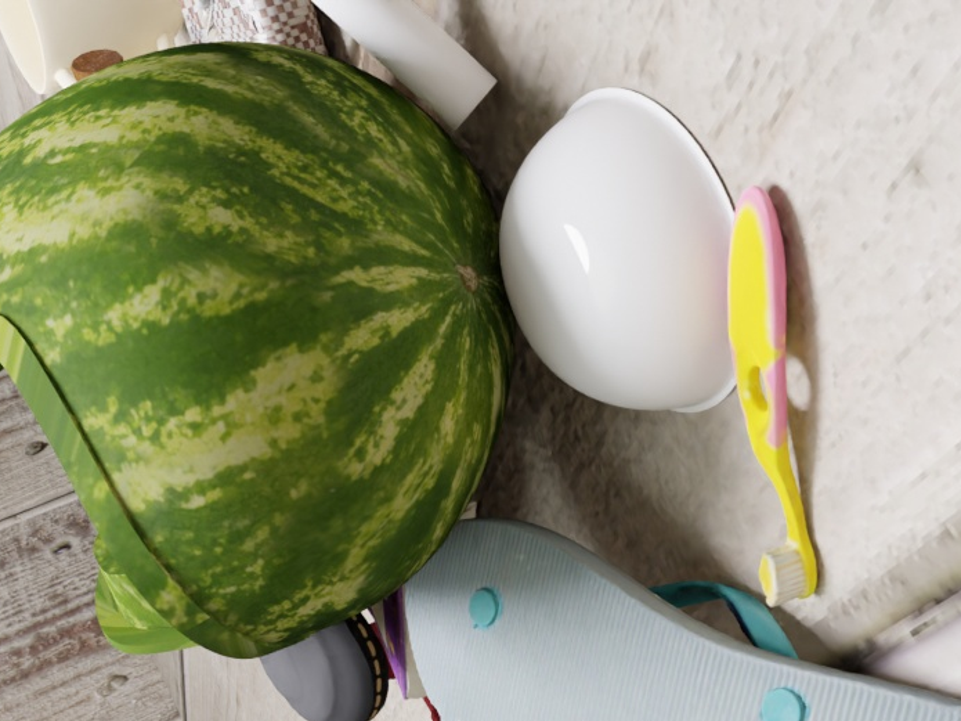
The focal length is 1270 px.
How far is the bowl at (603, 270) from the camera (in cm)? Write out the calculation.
Edge pixels: (615, 88), (617, 407)
Physical span across the line of sight: about 10.4 cm
Span in the image = sqrt((617 - 615)^2 + (407 - 88)^2) = 319 px
Distance = focal length * physical span / span in the image = 1270 * 10.4 / 319 = 41.4 cm
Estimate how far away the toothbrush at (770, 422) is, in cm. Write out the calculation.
Edge pixels: (746, 190), (788, 602)
Physical span across the line of sight: about 12.3 cm
Span in the image = sqrt((788 - 746)^2 + (602 - 190)^2) = 414 px
Distance = focal length * physical span / span in the image = 1270 * 12.3 / 414 = 37.7 cm
